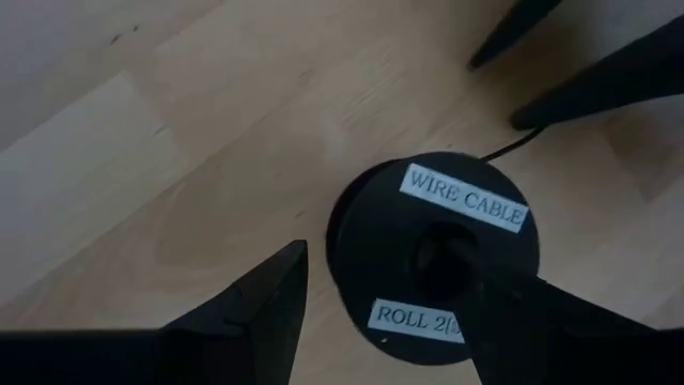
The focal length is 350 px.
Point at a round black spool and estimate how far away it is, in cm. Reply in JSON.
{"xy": [395, 265], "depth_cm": 10.5}
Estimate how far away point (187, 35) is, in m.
0.125
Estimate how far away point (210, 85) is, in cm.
12.7
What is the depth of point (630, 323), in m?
0.058
